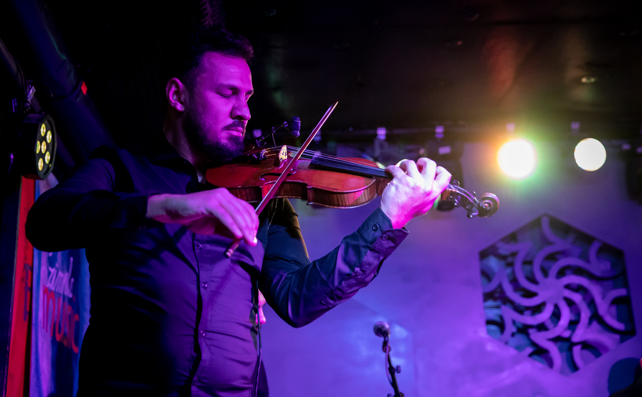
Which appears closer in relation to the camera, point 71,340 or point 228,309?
point 228,309

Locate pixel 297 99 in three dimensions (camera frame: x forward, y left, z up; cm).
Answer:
(480, 24, 102)

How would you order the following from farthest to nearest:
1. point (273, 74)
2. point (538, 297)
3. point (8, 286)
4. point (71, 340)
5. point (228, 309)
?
point (538, 297) > point (273, 74) > point (71, 340) > point (8, 286) > point (228, 309)

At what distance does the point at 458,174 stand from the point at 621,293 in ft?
7.33

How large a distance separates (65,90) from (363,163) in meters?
2.28

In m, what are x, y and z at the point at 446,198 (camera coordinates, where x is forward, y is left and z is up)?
(1.83, -0.50, 0.00)

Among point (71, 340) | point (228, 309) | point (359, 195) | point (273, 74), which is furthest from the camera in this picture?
point (273, 74)

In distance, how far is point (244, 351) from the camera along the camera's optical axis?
137cm

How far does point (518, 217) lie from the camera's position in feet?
17.8

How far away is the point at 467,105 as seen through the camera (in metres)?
5.08

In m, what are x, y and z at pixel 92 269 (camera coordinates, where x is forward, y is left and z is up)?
(1.34, 0.66, -0.21)

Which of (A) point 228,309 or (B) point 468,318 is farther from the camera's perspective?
(B) point 468,318

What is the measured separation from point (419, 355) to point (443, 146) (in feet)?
7.66

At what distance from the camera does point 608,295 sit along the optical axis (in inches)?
202

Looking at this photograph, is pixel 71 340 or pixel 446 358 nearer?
pixel 71 340

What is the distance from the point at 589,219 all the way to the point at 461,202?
4.42 metres

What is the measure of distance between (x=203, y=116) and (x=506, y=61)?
3.36 metres

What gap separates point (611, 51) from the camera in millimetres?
4039

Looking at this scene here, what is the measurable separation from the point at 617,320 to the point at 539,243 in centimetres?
115

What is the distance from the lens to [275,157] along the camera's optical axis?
1941 millimetres

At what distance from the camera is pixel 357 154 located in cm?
564

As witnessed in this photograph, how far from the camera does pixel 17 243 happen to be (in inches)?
109

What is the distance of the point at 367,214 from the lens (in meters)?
5.47
